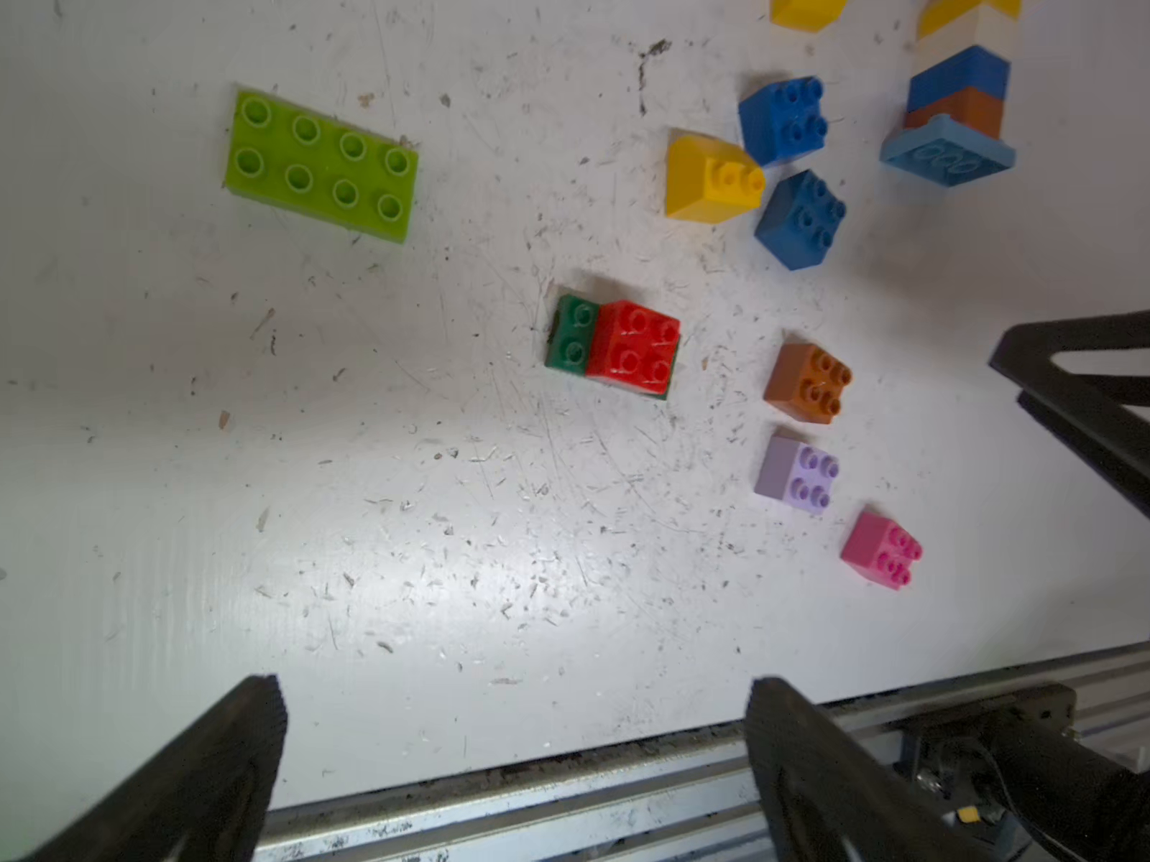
(1) checking depth order, the light-blue plate near x=949, y=154 or the lime oblong lego near x=320, y=165 nearer the camera?
A: the light-blue plate
B: the lime oblong lego
Solution: B
(2) For my lab report, what is the width of the lime oblong lego near x=320, y=165?
A: 23 millimetres
B: 34 millimetres
Solution: B
